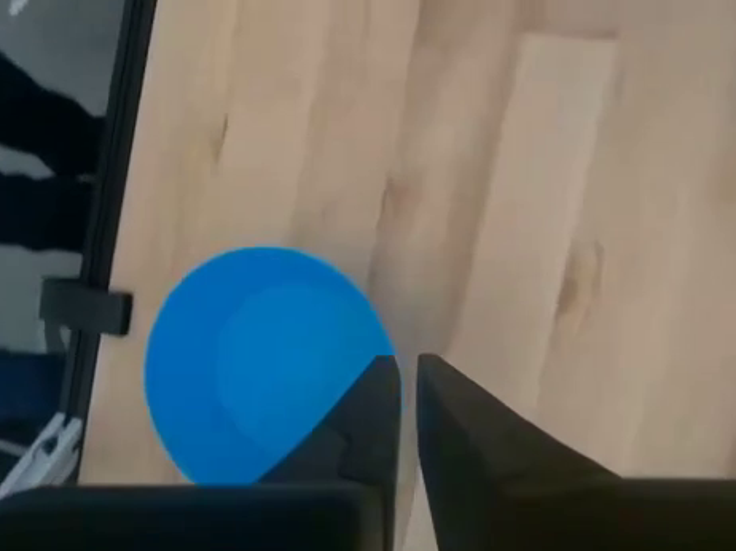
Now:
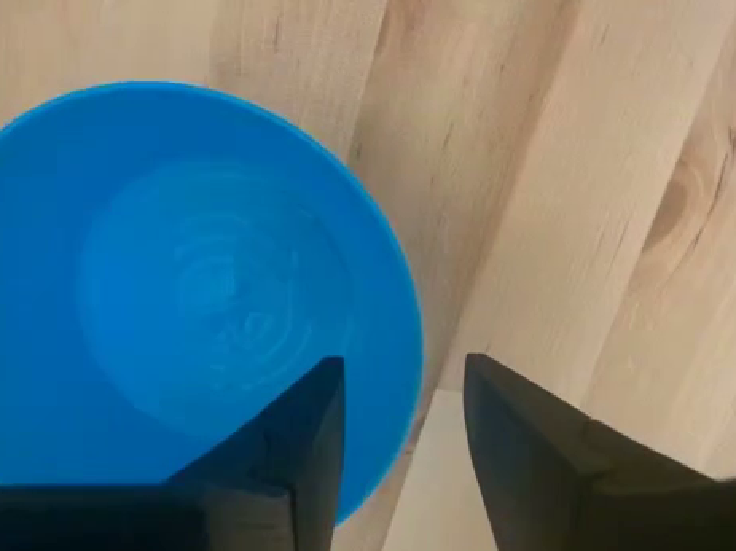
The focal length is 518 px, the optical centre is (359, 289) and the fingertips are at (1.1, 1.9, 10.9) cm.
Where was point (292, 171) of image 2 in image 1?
[333, 286]
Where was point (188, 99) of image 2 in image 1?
[277, 255]
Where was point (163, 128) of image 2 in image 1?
[265, 268]
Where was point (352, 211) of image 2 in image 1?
[363, 304]
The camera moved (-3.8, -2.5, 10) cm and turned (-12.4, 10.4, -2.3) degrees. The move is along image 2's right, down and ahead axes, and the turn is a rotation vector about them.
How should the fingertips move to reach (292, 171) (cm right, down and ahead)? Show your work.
In image 1: (333, 286)
Lens distortion: small
Without the rotation = (333, 286) rotated by (12.4, -10.4, 2.3) degrees = (237, 167)
Parallax in x = 237 - 292 = -55 px
Pixels from centre = 237 - 359 = -122 px
Depth = (focal length * move right - pixels from centre * move ahead) / parallax = (518 * (-3.8) - (-122) * 10) / (-55) = (-1968.4 - (-1220)) / (-55) = -748.4 / (-55) = 13.6 cm
Right of the camera = (x - centre x) * depth / focal length = (292 - 359) * 13.6 / 518 = -1.8 cm
Down from the camera = (y - centre y) * depth / focal length = (171 - 289) * 13.6 / 518 = -3.1 cm
From the fingertips = (right, down, depth) - fingertips = (-1.8, -3.1, 13.6) - (1.1, 1.9, 10.9) = (-2.9, -5.0, 2.7) cm
Between the fingers? no
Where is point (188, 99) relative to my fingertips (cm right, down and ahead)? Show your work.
In image 1: (277, 255)
Lens distortion: small
Without the rotation = (277, 255) rotated by (12.4, -10.4, 2.3) degrees = (175, 128)
Parallax in y = 128 - 99 = 29 px
Pixels from centre = 128 - 289 = -161 px
Depth = (focal length * move down - pixels from centre * move ahead) / parallax = (518 * (-2.5) - (-161) * 10) / 29 = (-1295 - (-1610)) / 29 = 315 / 29 = 10.9 cm
Right of the camera = (x - centre x) * depth / focal length = (188 - 359) * 10.9 / 518 = -3.6 cm
Down from the camera = (y - centre y) * depth / focal length = (99 - 289) * 10.9 / 518 = -4.0 cm
From the fingertips = (right, down, depth) - fingertips = (-3.6, -4.0, 10.9) - (1.1, 1.9, 10.9) = (-4.7, -5.9, 0.0) cm
Between the fingers? no
